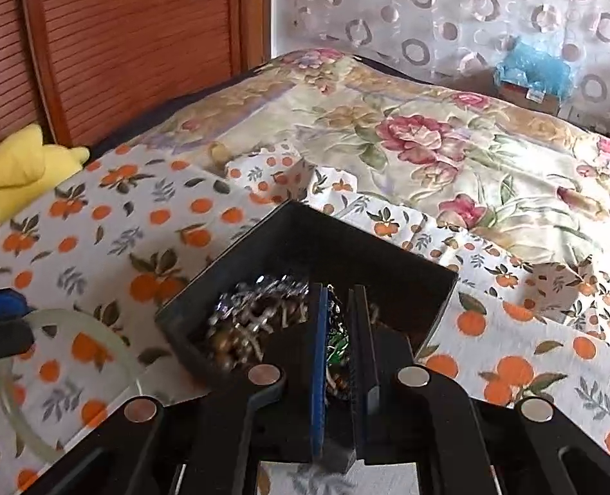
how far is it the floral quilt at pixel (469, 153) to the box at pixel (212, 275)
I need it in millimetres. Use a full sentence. As the crow flies, the floral quilt at pixel (469, 153) to the box at pixel (212, 275) is 900 mm.
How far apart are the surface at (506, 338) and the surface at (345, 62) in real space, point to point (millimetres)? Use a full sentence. Going straight from the surface at (506, 338) to the surface at (345, 62) covers 1253 mm.
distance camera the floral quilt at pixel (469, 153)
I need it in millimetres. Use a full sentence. The camera's distance to the floral quilt at pixel (469, 153) comes out to 949 mm.
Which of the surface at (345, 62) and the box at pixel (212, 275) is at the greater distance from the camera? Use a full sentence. Comparing how far the surface at (345, 62) and the box at pixel (212, 275) are from the camera, the farther is the surface at (345, 62).
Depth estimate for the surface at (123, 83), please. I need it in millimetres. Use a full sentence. The surface at (123, 83) sits 912 mm from the camera.
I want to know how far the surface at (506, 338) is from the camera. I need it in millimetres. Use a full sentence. The scene depth at the surface at (506, 338) is 249 mm.
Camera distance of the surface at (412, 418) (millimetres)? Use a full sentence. In camera coordinates, the surface at (412, 418) has a depth of 74 mm.
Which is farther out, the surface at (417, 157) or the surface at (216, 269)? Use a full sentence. Of the two, the surface at (417, 157) and the surface at (216, 269), the farther is the surface at (417, 157).
